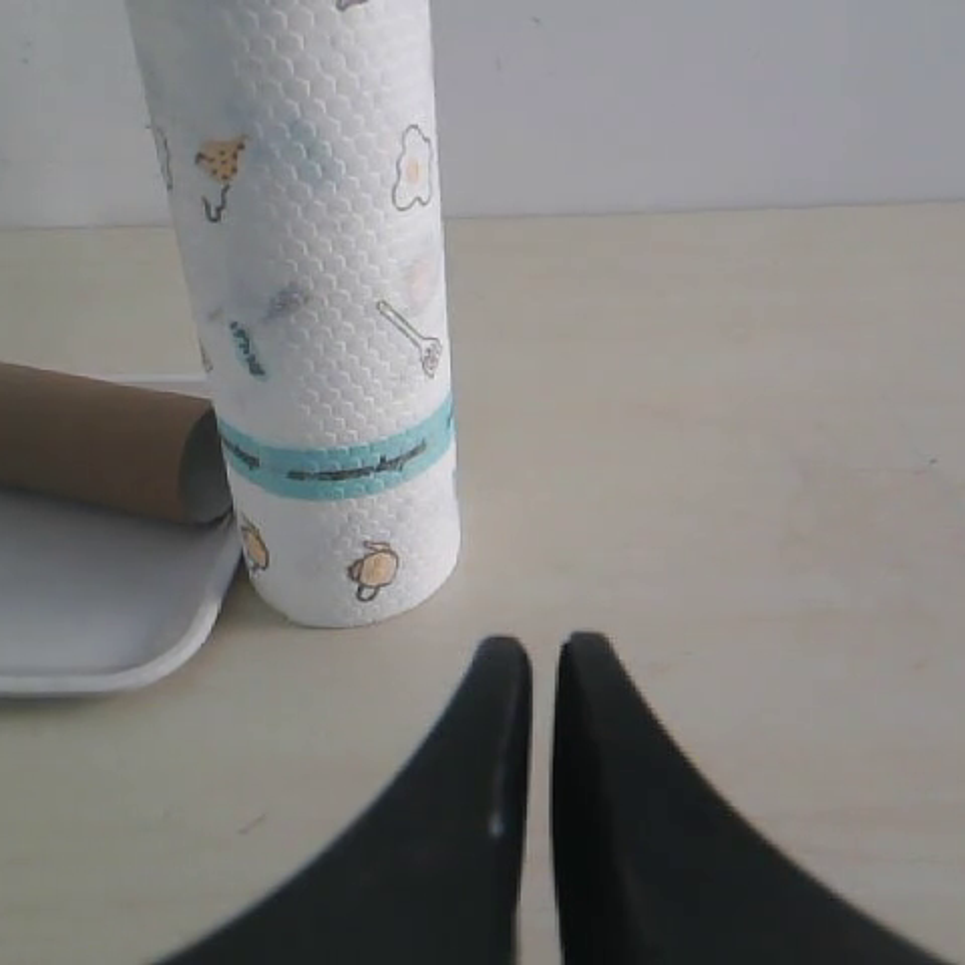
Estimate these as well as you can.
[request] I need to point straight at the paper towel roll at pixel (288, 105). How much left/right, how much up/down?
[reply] 67 mm to the left, 63 mm up.
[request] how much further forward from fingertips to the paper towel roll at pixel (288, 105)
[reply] 177 mm.
